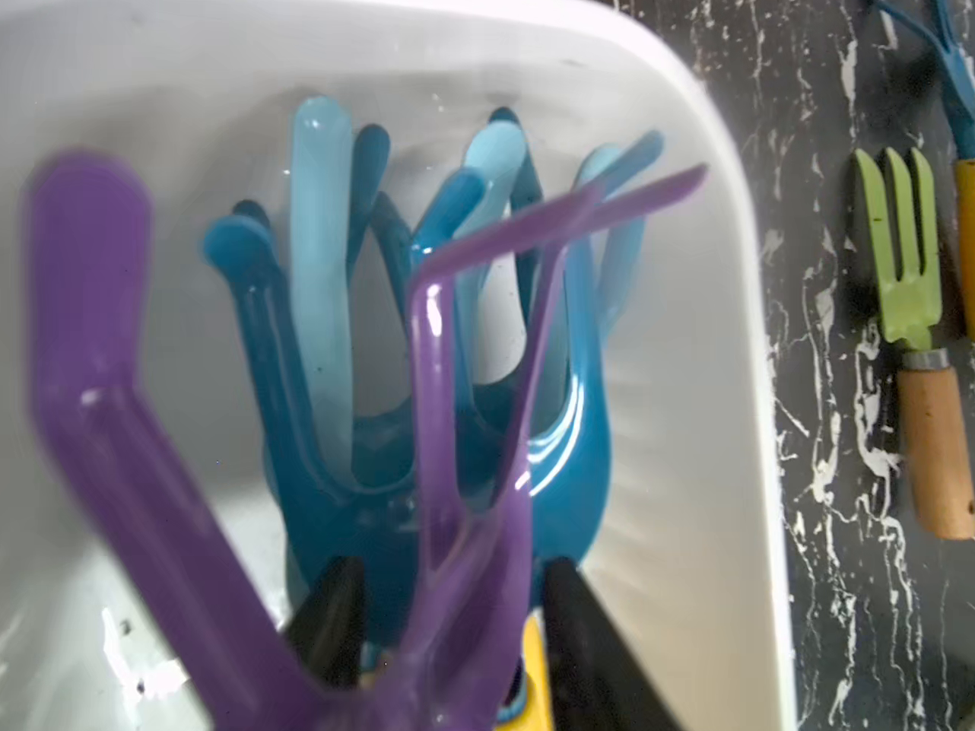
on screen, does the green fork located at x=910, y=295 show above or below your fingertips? In the picture, the green fork located at x=910, y=295 is above the fingertips.
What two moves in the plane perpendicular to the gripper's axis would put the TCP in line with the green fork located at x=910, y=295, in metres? Shift 0.226 m to the right and 0.026 m down.
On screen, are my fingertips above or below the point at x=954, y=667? The fingertips appear above the point at x=954, y=667 in the photo.
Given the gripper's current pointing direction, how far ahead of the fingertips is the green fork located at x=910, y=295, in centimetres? Approx. 16.4 cm.
